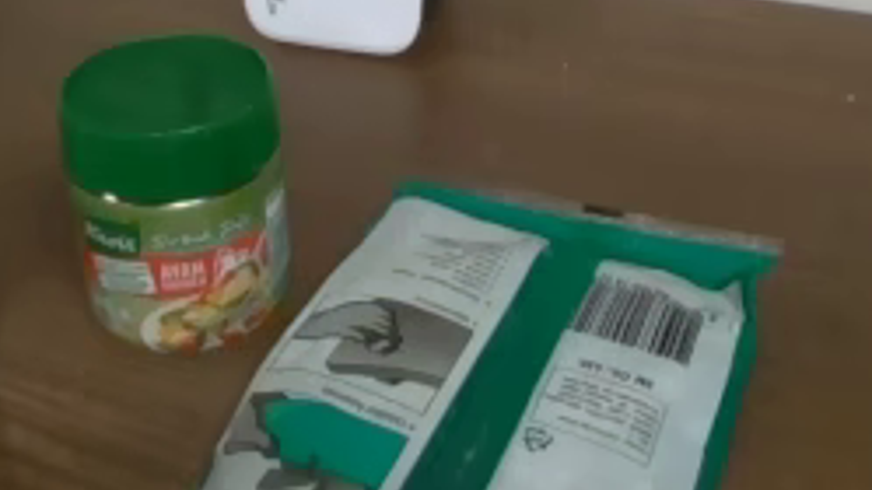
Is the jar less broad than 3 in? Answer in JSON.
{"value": true}
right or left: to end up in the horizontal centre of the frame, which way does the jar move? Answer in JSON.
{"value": "right"}
